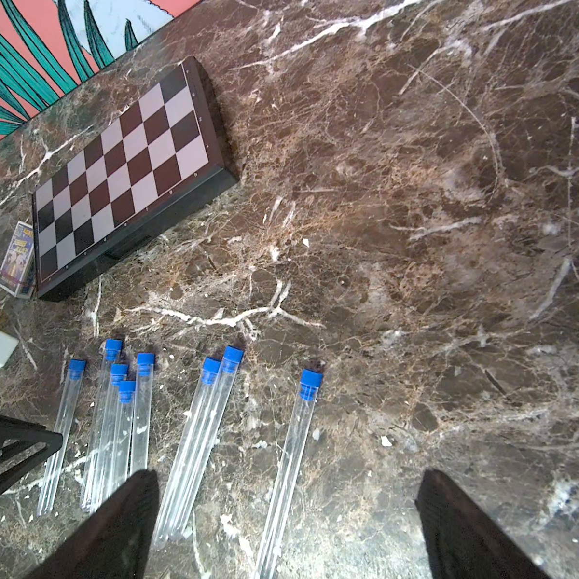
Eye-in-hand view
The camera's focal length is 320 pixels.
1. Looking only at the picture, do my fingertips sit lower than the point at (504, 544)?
Nope
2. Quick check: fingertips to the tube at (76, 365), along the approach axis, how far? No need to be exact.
23 centimetres
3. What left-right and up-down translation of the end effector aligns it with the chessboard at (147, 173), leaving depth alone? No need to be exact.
Left: 15 centimetres, up: 4 centimetres
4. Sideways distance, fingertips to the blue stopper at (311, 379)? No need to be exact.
Right: 2 centimetres
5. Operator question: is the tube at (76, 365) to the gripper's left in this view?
Yep
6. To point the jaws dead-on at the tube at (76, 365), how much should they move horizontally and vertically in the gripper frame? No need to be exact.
Left: 24 centimetres, down: 14 centimetres
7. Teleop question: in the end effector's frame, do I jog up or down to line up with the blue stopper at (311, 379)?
Down
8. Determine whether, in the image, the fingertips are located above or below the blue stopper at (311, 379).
Below
